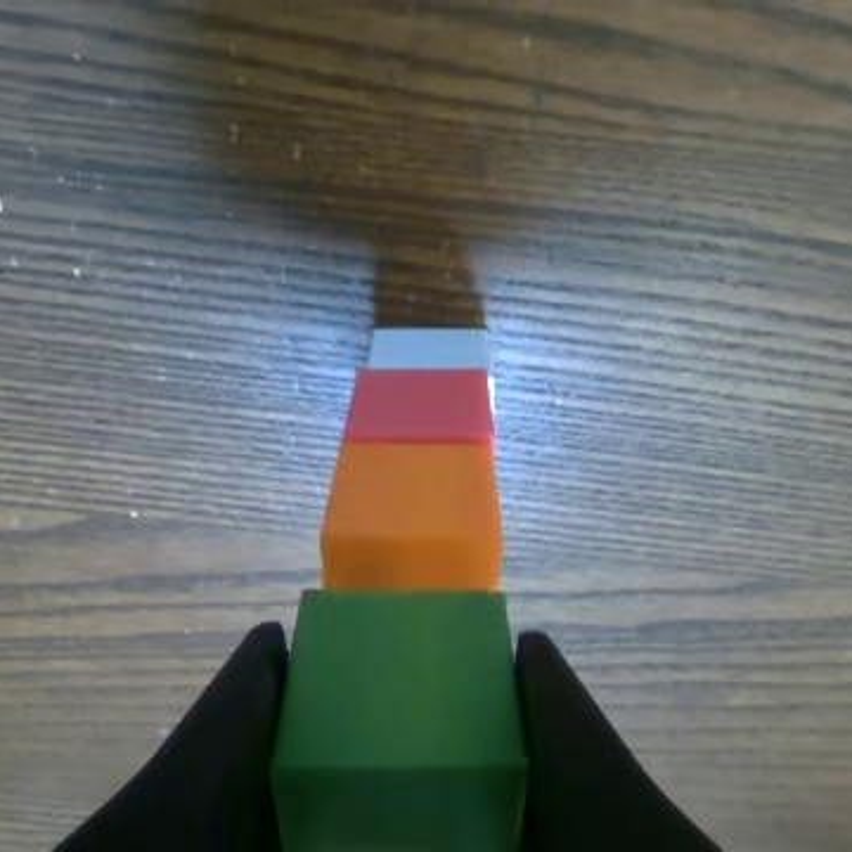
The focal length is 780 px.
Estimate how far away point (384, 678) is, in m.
0.083
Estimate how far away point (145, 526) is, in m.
0.203
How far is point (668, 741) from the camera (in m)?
0.238
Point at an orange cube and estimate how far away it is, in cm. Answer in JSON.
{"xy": [415, 505], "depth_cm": 11.3}
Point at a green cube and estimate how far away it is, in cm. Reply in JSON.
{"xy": [398, 772], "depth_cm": 7.4}
